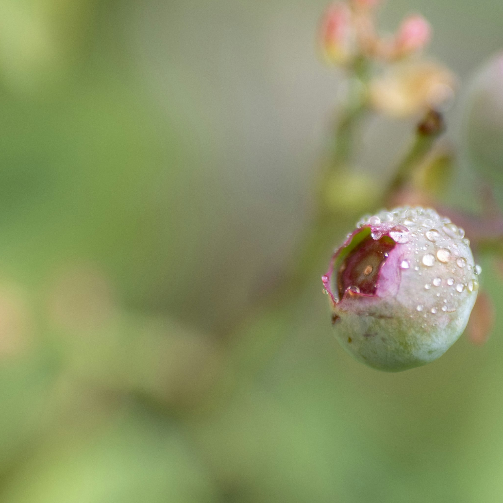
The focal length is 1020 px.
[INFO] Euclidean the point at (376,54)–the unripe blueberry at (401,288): 1.0 inches
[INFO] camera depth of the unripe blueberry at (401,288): 2.5 inches
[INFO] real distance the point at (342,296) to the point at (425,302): 0.2 inches
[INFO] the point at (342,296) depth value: 2.6 inches
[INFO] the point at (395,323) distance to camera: 2.5 inches
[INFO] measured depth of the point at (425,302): 2.5 inches
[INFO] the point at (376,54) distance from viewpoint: 3.3 inches
